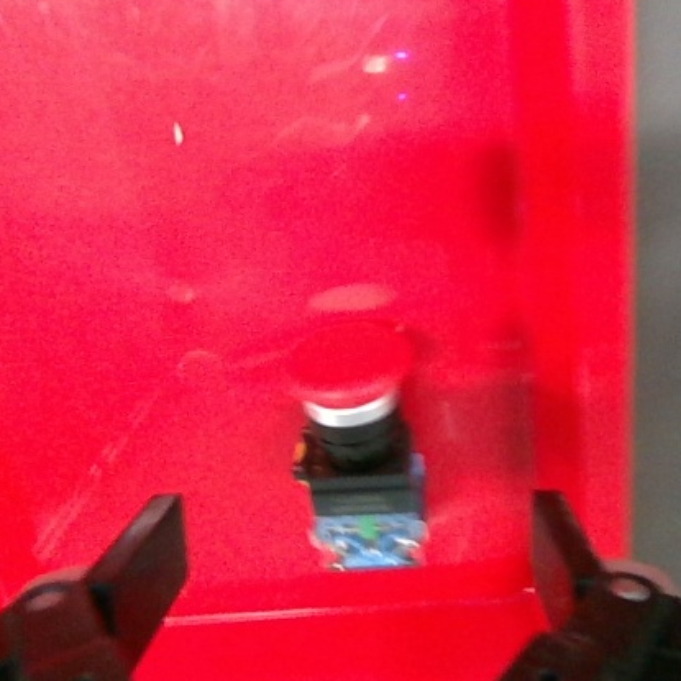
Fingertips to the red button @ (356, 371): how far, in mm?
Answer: 48 millimetres
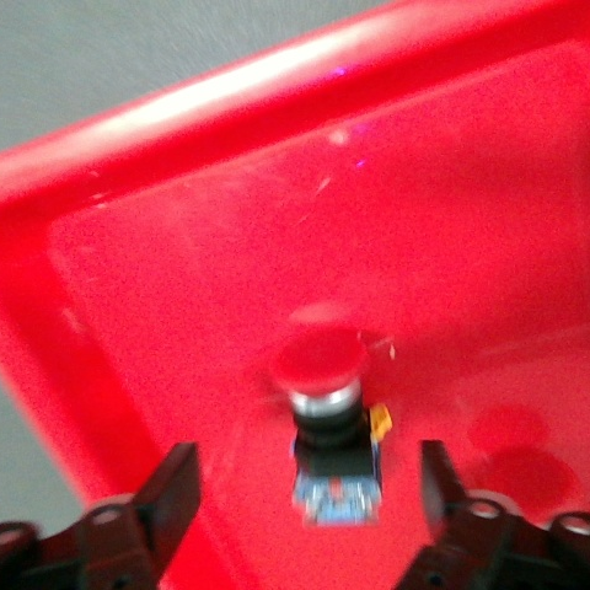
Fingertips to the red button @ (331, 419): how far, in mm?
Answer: 27 millimetres
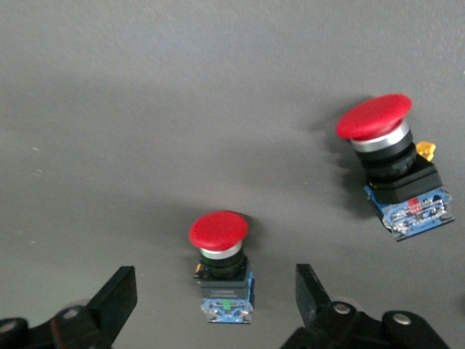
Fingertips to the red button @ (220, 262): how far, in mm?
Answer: 23 millimetres
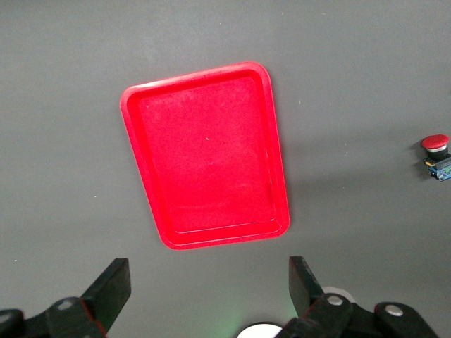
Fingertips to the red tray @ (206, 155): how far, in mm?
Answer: 370 millimetres
